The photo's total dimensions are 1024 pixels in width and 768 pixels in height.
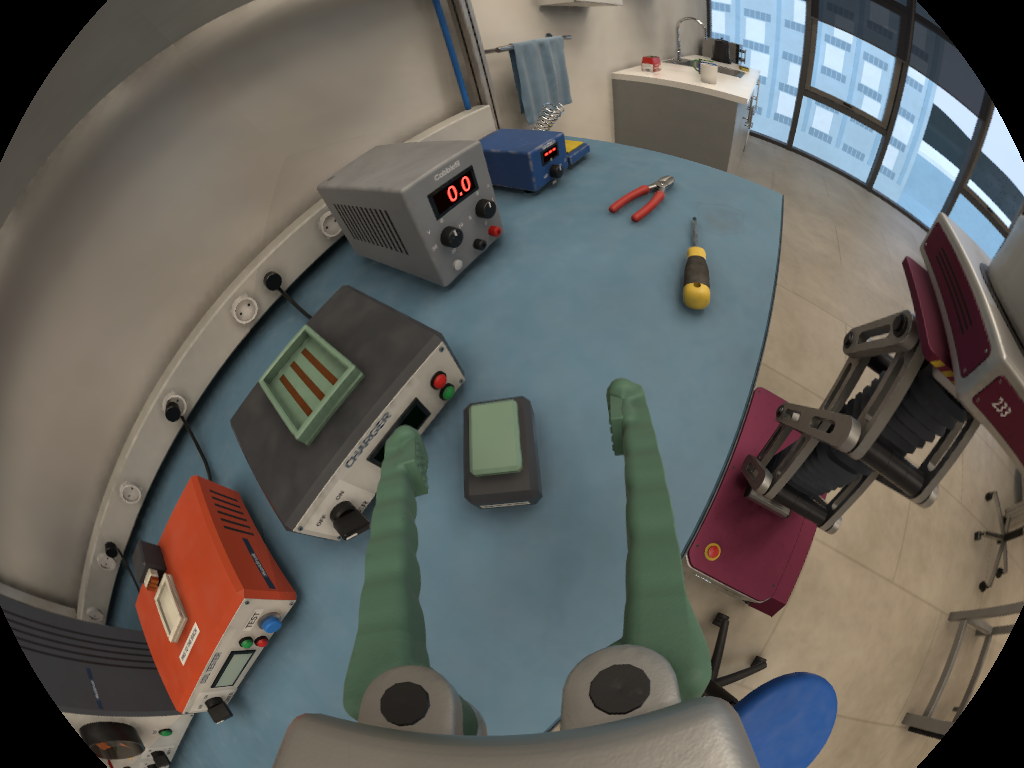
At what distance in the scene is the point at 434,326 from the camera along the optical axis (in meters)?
0.400

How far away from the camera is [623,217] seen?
0.447 metres

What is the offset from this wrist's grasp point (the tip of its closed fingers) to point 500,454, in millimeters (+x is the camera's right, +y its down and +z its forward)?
(-10, 33, 78)

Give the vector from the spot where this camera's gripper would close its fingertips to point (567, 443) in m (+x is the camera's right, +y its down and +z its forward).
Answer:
(0.049, 0.033, 0.126)

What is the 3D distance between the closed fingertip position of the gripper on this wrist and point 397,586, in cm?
11.2

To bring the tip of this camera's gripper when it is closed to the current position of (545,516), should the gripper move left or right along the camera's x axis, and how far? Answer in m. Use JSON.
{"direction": "right", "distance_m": 0.027}

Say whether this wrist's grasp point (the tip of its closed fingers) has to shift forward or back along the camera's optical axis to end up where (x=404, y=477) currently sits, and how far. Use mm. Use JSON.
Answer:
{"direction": "back", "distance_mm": 46}

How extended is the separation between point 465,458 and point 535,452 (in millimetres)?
58

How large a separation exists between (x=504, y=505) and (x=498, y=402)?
0.279 feet

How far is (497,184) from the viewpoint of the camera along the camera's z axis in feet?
1.751

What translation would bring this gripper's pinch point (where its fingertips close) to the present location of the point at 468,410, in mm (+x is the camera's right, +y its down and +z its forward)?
(-39, 2, 115)

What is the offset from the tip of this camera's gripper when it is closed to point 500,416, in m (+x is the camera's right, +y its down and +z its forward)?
(-0.010, 0.005, 0.094)

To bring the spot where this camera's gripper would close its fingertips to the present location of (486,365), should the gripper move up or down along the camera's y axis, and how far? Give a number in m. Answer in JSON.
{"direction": "up", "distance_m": 0.040}

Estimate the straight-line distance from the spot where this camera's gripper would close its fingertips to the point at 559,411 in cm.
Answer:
14.9

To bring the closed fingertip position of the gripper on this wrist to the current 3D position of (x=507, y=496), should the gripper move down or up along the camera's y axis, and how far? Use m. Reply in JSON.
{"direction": "down", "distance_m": 0.065}

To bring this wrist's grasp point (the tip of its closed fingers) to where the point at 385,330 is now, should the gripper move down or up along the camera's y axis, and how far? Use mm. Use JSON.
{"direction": "up", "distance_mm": 70}

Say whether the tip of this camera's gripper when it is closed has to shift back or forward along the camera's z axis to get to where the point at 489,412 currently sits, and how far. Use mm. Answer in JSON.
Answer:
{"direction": "forward", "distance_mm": 97}

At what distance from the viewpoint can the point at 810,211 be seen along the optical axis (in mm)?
1639

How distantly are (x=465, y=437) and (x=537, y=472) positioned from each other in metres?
0.068

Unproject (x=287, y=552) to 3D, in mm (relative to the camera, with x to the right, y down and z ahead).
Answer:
(-252, 189, 286)
